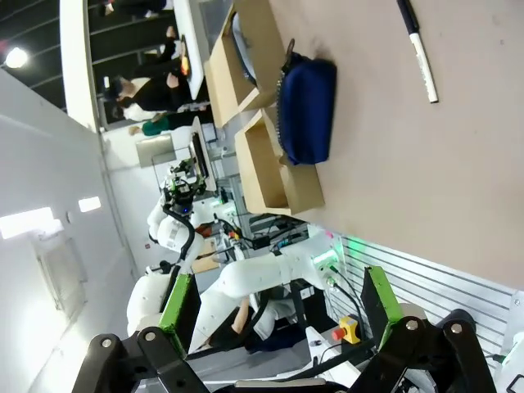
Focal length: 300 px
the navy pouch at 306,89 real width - 10.1cm.
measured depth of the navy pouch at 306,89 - 48.9cm.
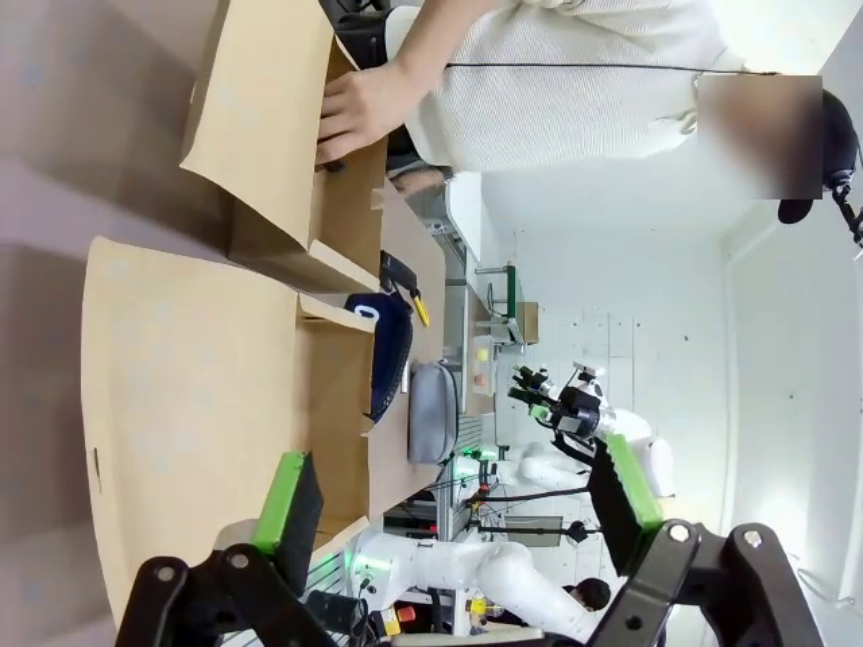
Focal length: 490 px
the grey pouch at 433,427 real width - 10.2cm.
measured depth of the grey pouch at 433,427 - 99.1cm.
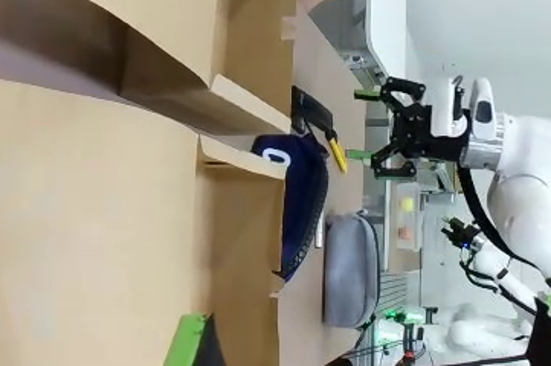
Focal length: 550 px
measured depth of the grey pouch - 99.2cm.
